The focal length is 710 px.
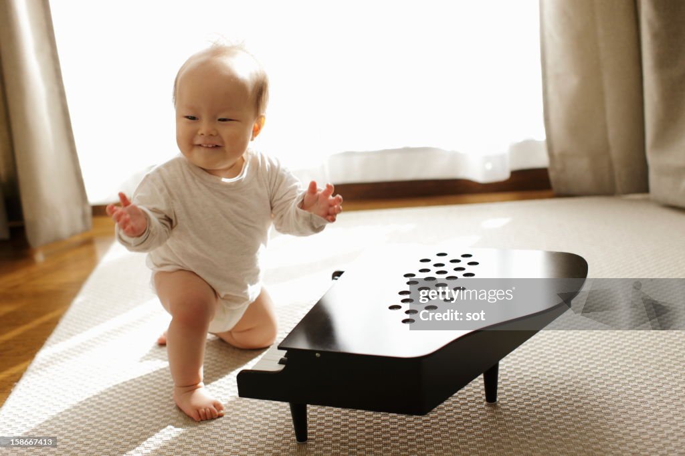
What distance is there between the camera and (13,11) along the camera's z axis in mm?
1776

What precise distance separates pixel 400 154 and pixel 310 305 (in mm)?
913

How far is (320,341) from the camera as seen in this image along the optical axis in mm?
821

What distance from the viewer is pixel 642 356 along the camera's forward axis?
108 cm

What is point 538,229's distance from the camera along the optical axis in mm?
1736

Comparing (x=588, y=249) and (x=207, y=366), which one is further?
(x=588, y=249)

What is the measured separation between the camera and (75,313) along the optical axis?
4.66 feet

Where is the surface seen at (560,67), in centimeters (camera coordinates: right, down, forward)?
(60, -44, 196)

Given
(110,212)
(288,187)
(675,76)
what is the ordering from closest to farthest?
(110,212) < (288,187) < (675,76)

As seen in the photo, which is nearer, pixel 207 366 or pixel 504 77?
pixel 207 366

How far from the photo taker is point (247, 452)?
89 cm

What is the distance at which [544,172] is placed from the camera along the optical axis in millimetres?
2197

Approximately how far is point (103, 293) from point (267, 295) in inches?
19.4

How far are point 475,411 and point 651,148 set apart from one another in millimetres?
1174

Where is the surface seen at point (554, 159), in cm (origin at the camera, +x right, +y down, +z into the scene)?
(61, -20, 204)

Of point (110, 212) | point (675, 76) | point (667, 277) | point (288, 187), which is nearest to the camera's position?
point (110, 212)

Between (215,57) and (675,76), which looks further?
(675,76)

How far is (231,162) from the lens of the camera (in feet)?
3.55

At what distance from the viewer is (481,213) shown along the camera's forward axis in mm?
1928

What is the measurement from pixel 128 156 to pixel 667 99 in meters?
1.48

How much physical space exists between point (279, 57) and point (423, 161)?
52 centimetres

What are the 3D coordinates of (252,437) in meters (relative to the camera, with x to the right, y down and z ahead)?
(-0.12, 0.27, 0.93)

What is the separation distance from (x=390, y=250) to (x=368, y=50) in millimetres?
1073
